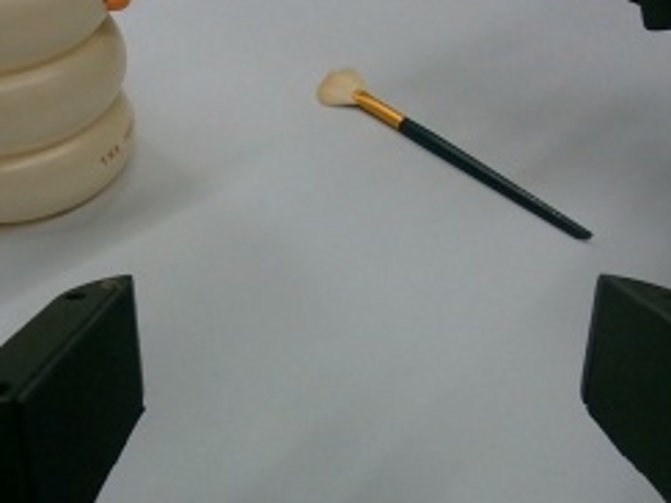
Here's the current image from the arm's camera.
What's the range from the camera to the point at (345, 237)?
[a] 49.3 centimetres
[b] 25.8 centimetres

b

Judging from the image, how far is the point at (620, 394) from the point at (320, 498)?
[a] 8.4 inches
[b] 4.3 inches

b

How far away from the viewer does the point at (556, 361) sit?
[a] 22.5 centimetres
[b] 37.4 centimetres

a

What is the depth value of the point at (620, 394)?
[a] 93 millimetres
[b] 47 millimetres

a

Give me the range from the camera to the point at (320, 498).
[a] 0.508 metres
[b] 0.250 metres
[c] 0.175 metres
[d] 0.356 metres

c

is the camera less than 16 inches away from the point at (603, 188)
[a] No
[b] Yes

b

